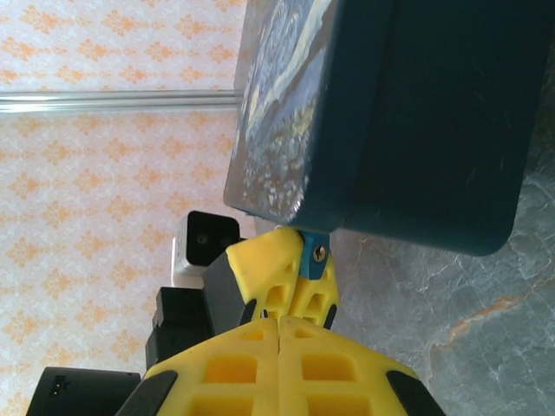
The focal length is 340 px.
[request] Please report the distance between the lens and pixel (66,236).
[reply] 27.6in
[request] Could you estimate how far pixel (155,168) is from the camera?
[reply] 30.8in
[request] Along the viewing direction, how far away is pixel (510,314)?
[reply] 5.9in
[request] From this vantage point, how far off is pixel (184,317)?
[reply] 7.4in
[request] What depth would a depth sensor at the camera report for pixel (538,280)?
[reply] 5.4in
